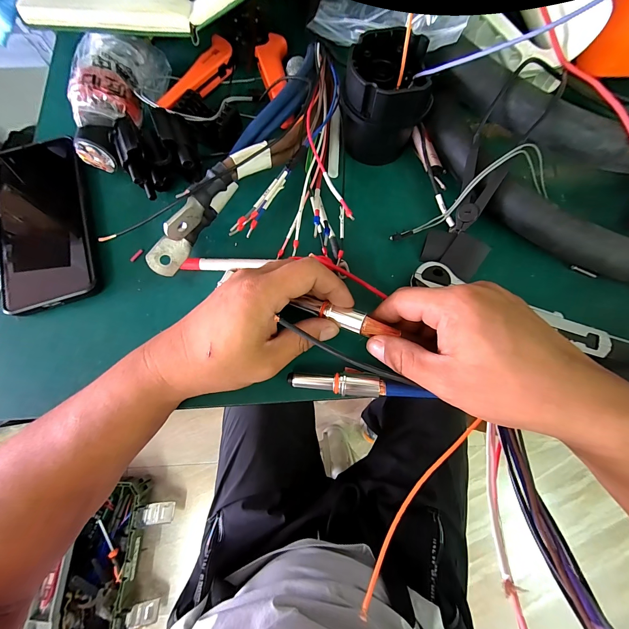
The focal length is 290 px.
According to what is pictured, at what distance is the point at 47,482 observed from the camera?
17.4cm

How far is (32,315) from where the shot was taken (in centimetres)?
24.1

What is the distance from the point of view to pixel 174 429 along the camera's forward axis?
3.206 ft

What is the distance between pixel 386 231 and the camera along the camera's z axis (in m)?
0.27

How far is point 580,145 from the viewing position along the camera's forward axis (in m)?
0.24

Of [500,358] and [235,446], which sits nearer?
[500,358]

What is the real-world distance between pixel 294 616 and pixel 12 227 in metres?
0.92

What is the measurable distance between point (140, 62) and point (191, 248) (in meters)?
0.19

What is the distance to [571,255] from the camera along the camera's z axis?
0.24 metres

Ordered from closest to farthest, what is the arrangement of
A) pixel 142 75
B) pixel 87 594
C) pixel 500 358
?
pixel 500 358 → pixel 142 75 → pixel 87 594

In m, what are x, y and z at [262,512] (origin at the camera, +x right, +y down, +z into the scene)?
(-0.071, 0.273, 0.401)

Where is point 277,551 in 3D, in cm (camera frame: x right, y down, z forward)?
(-4.8, 30.5, 37.5)

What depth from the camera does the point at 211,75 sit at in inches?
11.47

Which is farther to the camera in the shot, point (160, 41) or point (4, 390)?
point (160, 41)

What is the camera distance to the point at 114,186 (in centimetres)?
27.5

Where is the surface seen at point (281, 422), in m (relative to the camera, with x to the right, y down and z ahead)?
(-0.053, 0.178, 0.477)

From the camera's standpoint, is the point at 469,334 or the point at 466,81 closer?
the point at 469,334

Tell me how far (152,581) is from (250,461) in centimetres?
84.2

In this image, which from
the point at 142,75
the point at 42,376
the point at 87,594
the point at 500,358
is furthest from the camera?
the point at 87,594

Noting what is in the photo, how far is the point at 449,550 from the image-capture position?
399 mm

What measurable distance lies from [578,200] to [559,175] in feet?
0.10

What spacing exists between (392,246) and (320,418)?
0.84 m

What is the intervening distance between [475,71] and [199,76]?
252 mm
